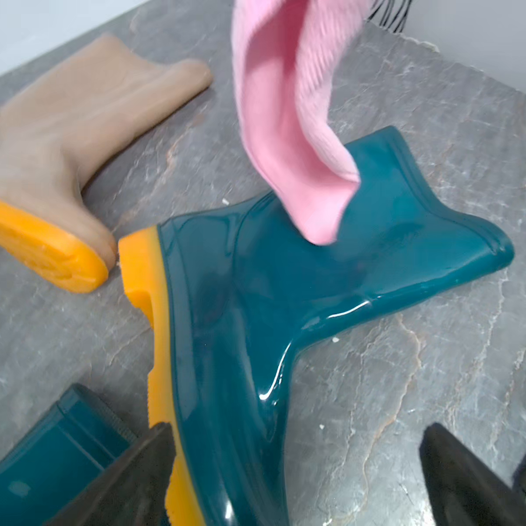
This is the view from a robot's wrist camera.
Prompt: The orange sole @ (48, 249): lateral and vertical shift needed to align the TCP, in cm? No need to be exact. Reply in plain English.
Response: Shift 16 cm to the left and 1 cm up.

Prompt: For alignment with the glossy dark-teal rubber boot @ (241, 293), is a left correction of the hand required?
Response: Yes.

Prompt: Question for the scene: gripper goes 5 cm ahead in its facing direction — is the glossy dark-teal rubber boot still beyond it?
Response: Yes.

Prompt: In the direction the fingers point, how far is the orange sole @ (48, 249) ahead of the jaws, in cm? No need to be exact. Reply in plain English.
Response: Roughly 11 cm ahead of the tips.

